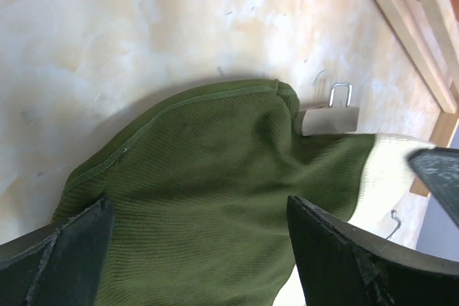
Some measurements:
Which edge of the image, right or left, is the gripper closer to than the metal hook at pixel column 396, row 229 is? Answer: left
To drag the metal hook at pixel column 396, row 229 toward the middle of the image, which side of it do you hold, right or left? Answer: left
